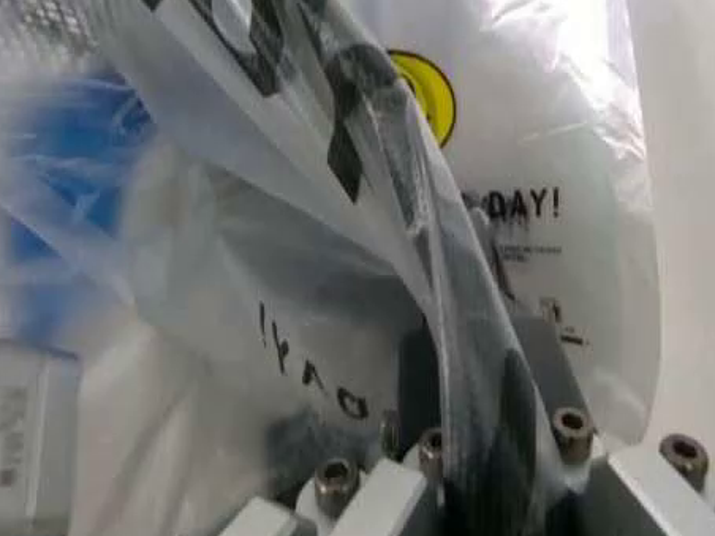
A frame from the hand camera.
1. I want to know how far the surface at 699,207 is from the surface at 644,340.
137 mm.
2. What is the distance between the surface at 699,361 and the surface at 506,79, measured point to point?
274 mm.
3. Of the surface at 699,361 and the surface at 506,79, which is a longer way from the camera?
The surface at 699,361.
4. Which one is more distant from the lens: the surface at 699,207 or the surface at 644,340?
The surface at 699,207.
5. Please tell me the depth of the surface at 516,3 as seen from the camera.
268 mm.
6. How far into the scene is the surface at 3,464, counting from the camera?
132 mm.
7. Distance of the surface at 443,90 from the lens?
311 mm.
